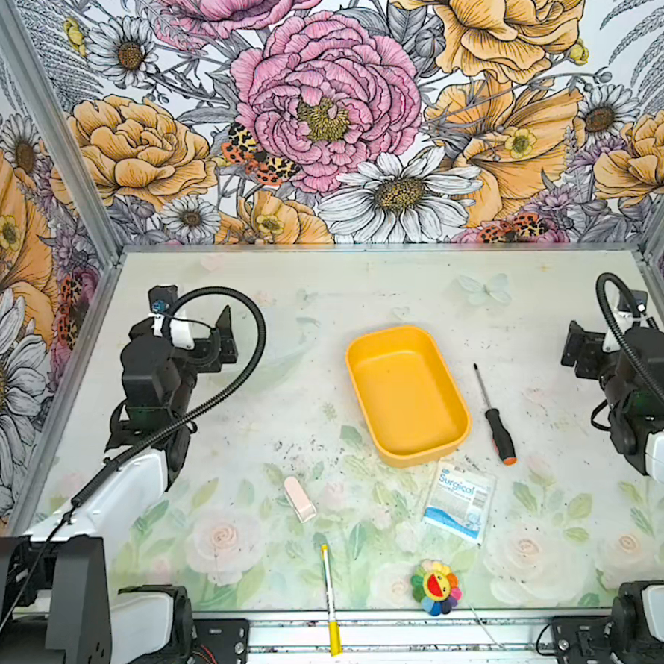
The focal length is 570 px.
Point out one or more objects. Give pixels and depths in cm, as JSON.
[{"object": "white blue packet", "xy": [459, 501], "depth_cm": 87.8}, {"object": "pink eraser", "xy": [299, 500], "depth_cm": 85.7}, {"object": "rainbow flower toy", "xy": [433, 584], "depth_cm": 79.5}, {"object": "yellow white pen", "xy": [335, 633], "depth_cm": 76.6}]
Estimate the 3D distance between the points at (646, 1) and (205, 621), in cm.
112.8
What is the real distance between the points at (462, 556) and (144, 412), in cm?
50.3
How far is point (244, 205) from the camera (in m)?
1.194
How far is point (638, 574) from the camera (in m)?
0.837
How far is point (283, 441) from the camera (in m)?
0.949
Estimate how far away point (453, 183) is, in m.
1.145
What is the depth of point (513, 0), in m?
0.890
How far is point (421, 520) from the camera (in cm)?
86.3
